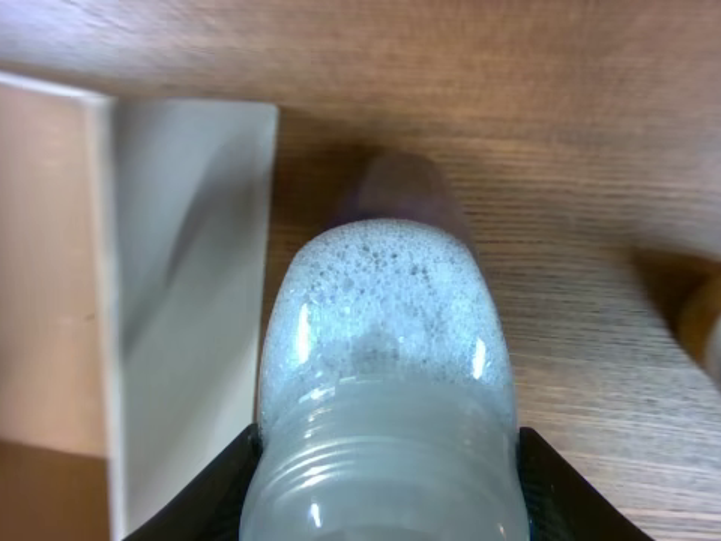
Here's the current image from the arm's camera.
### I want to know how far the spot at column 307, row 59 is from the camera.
7.3in

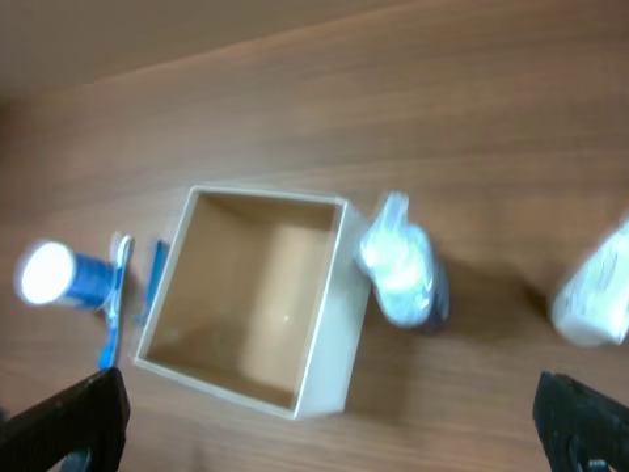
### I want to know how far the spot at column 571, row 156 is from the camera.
15.8in

